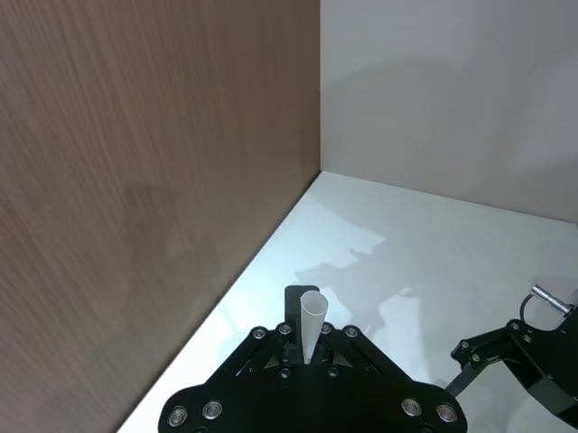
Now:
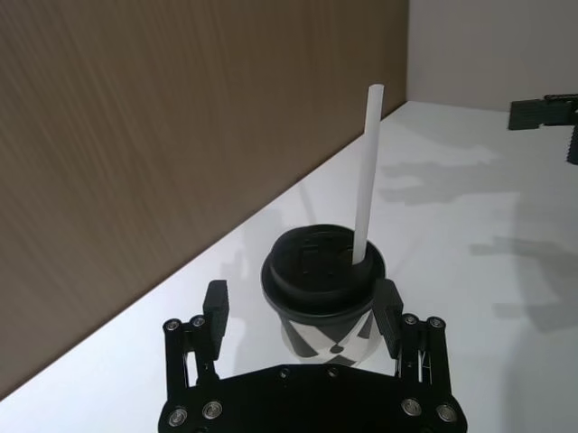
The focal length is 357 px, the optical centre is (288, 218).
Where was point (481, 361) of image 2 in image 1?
out of view
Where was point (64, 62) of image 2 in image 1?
[48, 264]
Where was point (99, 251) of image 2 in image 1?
[81, 406]
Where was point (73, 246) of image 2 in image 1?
[58, 414]
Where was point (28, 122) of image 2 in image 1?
[17, 328]
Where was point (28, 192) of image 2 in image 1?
[16, 388]
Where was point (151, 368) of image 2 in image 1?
out of view
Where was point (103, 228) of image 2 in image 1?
[84, 385]
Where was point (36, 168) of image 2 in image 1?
[24, 363]
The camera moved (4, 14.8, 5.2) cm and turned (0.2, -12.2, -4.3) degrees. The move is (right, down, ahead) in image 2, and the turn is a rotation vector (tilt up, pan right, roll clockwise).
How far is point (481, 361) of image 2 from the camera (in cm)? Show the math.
Same point in image 1: out of view, so can't triangulate
Depth by eye ≈ 28.7 cm
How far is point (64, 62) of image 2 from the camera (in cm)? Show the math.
Same point in image 1: (48, 264)
Lens distortion: small
With the camera's turn undone = (48, 264) rotated by (-0.2, 12.2, 4.3) degrees = (143, 247)
Shift in y = 247 - 62 = 185 px
Pixels from centre = 247 - 218 = 29 px
Depth = (focal length · move down - pixels from centre · move ahead) / shift = (357 · 14.8 - 29 · 5.2) / 185 = (5283.6 - 150.8) / 185 = 5132.8 / 185 = 27.7 cm
